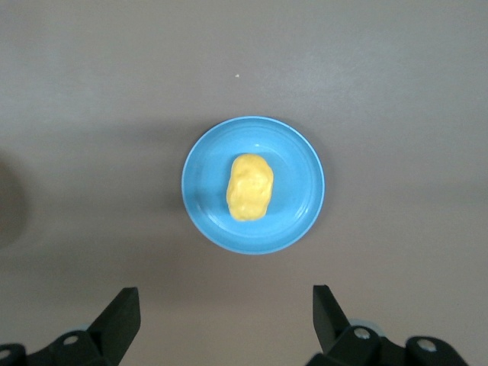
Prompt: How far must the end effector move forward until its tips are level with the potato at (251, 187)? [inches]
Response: 8.4

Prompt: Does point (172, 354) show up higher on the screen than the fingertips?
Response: no

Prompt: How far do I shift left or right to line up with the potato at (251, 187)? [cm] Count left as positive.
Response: -1.9

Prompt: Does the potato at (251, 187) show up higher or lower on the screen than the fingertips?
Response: higher

